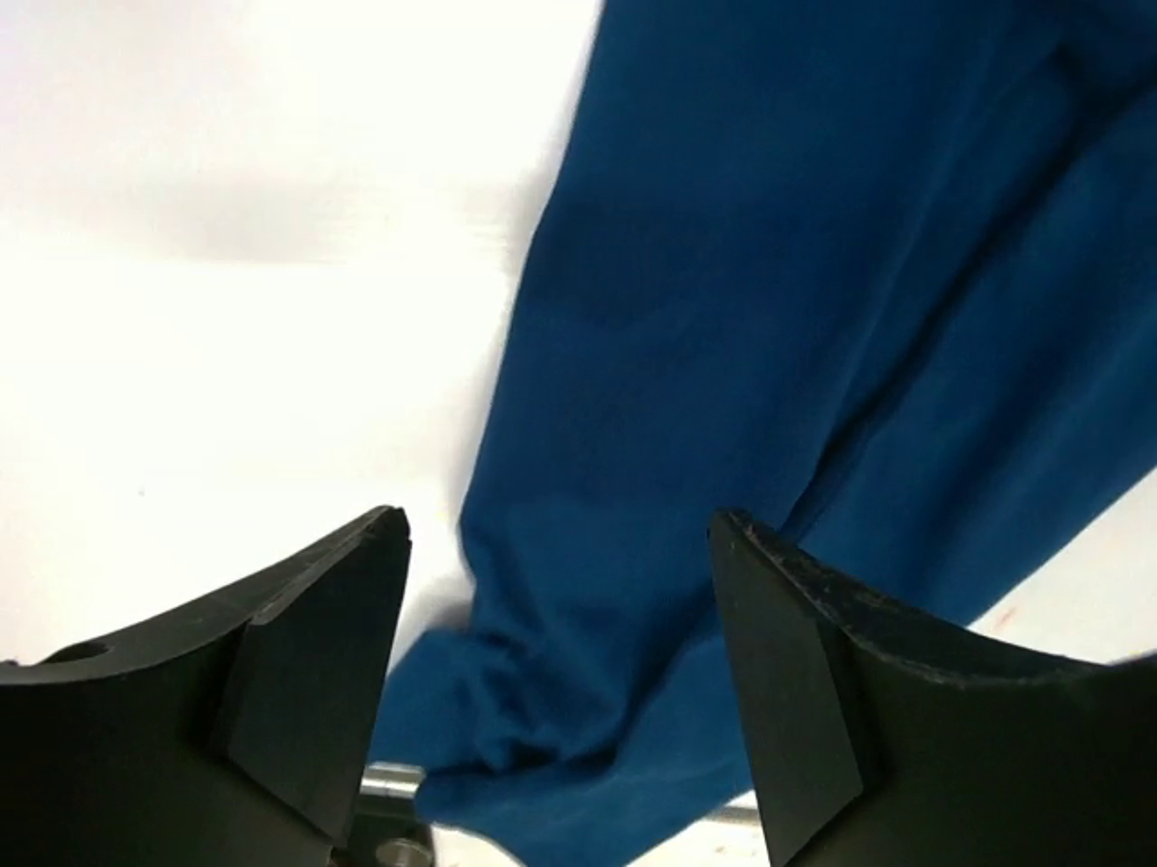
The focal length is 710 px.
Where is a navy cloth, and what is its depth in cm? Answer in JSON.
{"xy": [837, 297], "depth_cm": 20.2}
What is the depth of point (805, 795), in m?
0.079
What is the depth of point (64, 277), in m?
0.223
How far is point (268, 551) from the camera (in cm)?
27.8
